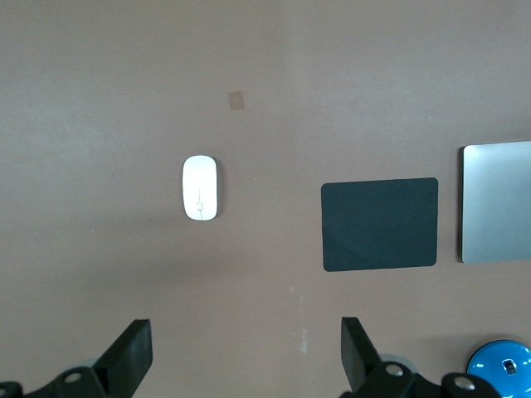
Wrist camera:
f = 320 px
> lateral delta fingertips to the white mouse located at (200, 173)
Give it in centimetres.
10.5 centimetres left
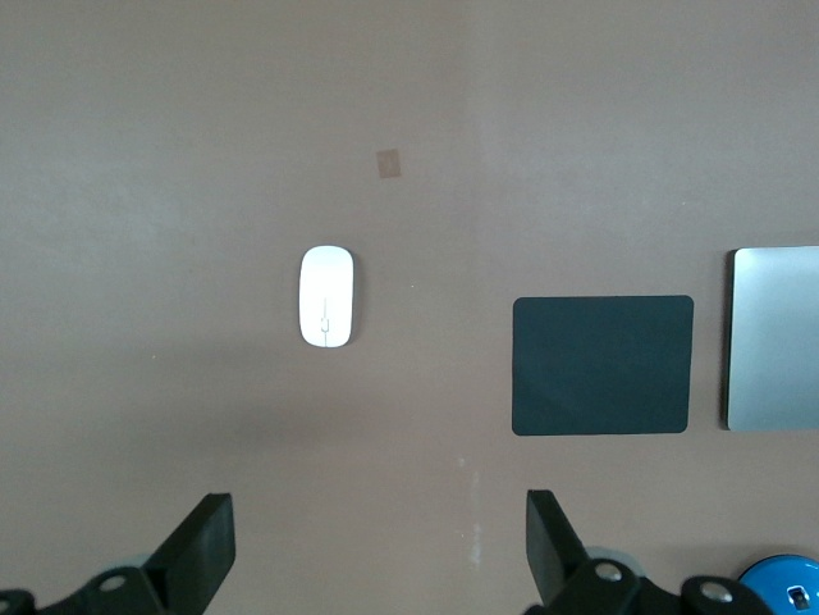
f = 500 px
> lateral delta fingertips to the white mouse located at (325, 285)
Give it in centimetres.
8.6 centimetres left
